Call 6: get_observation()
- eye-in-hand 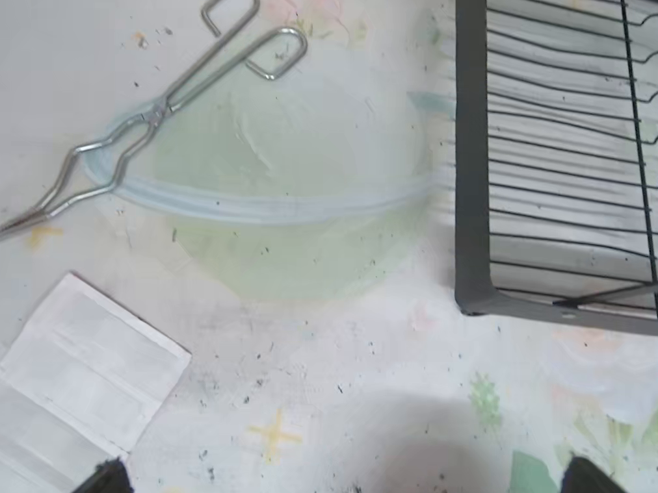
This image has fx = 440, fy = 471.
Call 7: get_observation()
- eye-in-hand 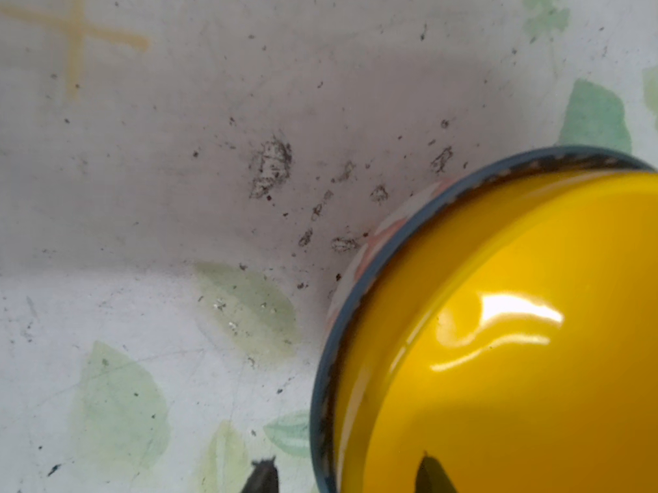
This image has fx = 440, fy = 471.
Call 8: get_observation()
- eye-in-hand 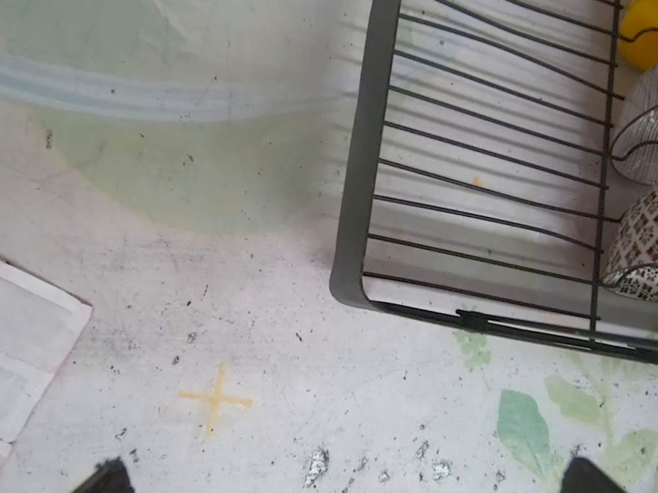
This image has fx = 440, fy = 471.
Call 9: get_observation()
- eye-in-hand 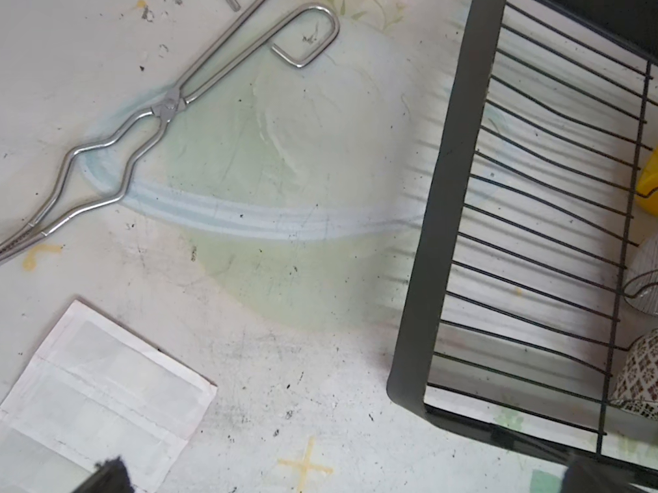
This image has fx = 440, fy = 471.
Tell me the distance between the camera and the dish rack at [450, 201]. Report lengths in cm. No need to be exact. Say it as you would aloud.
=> Twenty-five centimetres.
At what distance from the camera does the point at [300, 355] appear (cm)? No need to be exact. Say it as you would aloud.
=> Twenty-six centimetres.
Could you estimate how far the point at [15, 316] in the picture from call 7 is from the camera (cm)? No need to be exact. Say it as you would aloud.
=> Thirteen centimetres.
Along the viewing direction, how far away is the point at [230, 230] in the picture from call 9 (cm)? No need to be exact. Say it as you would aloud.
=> Twenty-six centimetres.
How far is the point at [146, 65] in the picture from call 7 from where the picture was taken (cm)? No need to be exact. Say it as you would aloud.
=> Twelve centimetres.
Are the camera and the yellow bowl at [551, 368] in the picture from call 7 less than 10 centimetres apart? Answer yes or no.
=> No.
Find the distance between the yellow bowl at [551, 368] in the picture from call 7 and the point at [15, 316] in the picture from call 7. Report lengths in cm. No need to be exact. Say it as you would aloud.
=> Sixteen centimetres.
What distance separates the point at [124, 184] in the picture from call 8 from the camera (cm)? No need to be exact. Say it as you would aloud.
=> Twenty-one centimetres.
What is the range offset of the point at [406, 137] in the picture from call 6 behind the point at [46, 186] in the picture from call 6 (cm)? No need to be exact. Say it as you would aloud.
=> Four centimetres.
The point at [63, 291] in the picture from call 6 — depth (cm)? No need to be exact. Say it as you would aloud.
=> Twenty-seven centimetres.
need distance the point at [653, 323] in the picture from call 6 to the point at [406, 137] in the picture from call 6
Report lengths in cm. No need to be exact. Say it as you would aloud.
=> Twenty centimetres.
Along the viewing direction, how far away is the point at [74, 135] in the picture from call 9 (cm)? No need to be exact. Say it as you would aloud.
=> Twenty-five centimetres.
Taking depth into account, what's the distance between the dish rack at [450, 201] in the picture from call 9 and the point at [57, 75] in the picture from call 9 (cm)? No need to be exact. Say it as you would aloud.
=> Twenty-three centimetres.
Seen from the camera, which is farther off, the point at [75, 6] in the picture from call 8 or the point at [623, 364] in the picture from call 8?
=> The point at [623, 364] in the picture from call 8.
